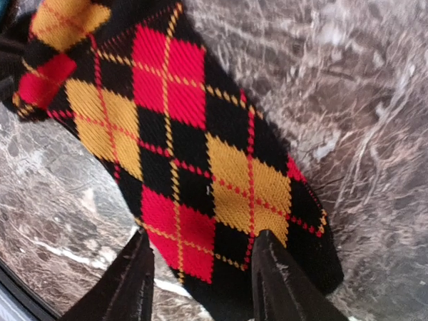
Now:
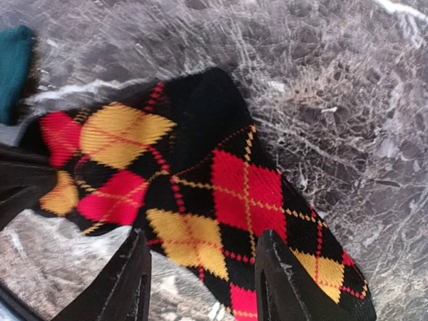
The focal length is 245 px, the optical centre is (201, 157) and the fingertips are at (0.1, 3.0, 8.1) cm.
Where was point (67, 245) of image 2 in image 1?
[12, 164]
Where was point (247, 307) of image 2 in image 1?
[161, 223]
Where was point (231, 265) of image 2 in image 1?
[145, 160]
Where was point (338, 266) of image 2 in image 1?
[282, 179]
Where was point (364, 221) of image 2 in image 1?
[311, 121]
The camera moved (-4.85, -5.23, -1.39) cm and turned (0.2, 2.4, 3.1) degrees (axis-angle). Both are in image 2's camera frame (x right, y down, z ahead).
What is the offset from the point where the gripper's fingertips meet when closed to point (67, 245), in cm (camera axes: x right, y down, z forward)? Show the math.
Same point in image 1: (12, 164)
Lens distortion: too large to triangulate
Estimated depth ≈ 15.6 cm
Right of the camera ≈ -10.0 cm
Down from the camera ≈ 6.6 cm
Offset = (right, down, depth) − fingertips = (-10.0, 6.6, 15.6) − (0.1, 3.0, 8.1) = (-10.1, 3.6, 7.5) cm
Between the fingers? no
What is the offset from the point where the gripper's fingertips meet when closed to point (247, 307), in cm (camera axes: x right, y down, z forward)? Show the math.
Same point in image 1: (161, 223)
Lens distortion: too large to triangulate
Estimated depth ≈ 12.0 cm
Right of the camera ≈ 2.7 cm
Down from the camera ≈ 8.6 cm
Offset = (right, down, depth) − fingertips = (2.7, 8.6, 12.0) − (0.1, 3.0, 8.1) = (2.6, 5.6, 3.9) cm
Between the fingers? no
